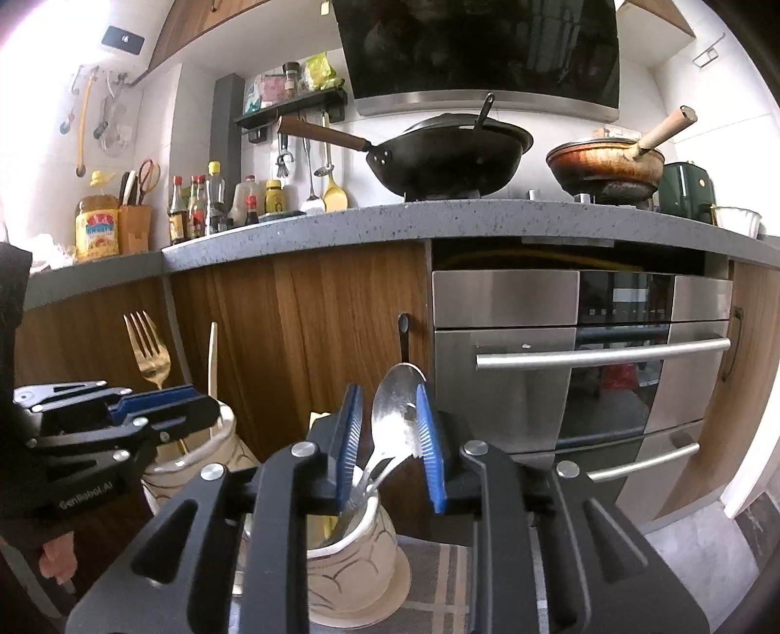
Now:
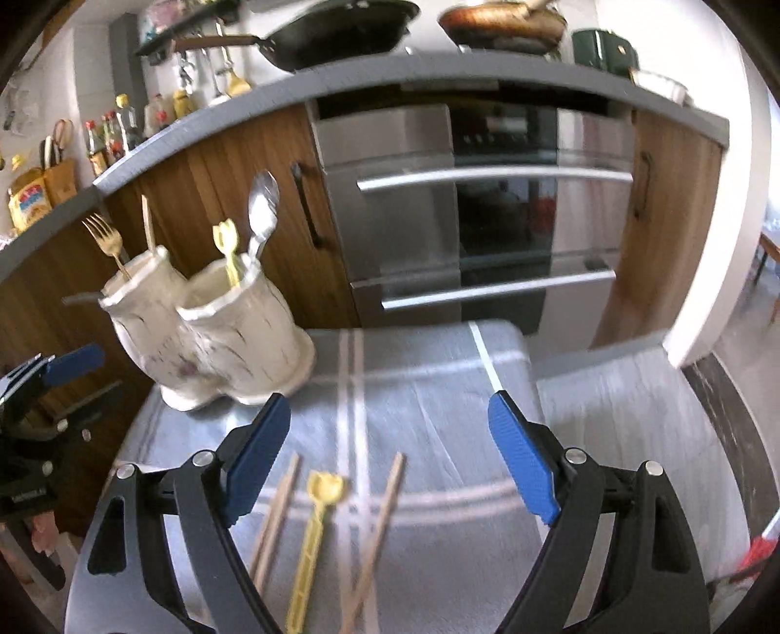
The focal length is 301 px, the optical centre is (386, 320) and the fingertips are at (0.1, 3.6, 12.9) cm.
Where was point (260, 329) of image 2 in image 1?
[359, 572]
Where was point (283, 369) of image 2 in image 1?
[373, 602]
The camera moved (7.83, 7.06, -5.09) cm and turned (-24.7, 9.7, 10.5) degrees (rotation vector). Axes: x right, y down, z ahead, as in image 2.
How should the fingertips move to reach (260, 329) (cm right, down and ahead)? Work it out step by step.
Same point in image 1: (359, 572)
Lens distortion: too large to triangulate
Depth ≈ 21.3 cm
Right of the camera ≈ -9.5 cm
Down from the camera ≈ 0.7 cm
Offset = (right, down, depth) − fingertips = (-9.5, 0.7, 21.3) − (0.1, 3.6, 12.9) = (-9.6, -2.9, 8.4) cm
Between the fingers? no
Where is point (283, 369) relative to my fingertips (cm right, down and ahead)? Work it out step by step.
Same point in image 1: (373, 602)
Lens distortion: too large to triangulate
Depth ≈ 24.4 cm
Right of the camera ≈ -8.8 cm
Down from the camera ≈ 4.2 cm
Offset = (right, down, depth) − fingertips = (-8.8, 4.2, 24.4) − (0.1, 3.6, 12.9) = (-8.9, 0.6, 11.5) cm
Between the fingers? no
